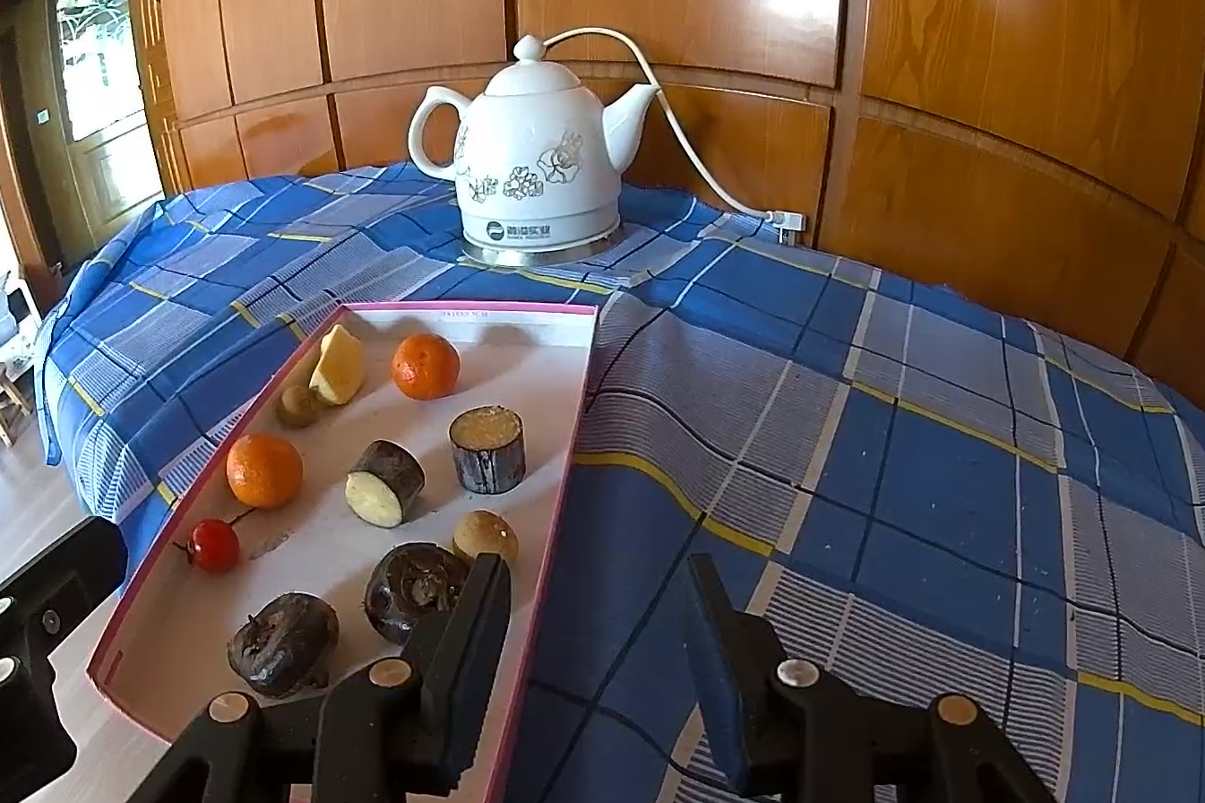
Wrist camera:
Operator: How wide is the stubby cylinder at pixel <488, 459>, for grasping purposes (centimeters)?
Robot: 3.3 centimeters
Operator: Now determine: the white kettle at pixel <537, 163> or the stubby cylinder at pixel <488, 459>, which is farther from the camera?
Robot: the white kettle
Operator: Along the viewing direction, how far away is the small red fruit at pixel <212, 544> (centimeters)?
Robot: 21.0 centimeters
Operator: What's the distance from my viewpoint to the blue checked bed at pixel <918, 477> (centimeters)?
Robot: 27.1 centimeters
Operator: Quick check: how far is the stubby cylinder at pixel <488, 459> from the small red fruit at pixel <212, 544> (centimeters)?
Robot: 14.2 centimeters
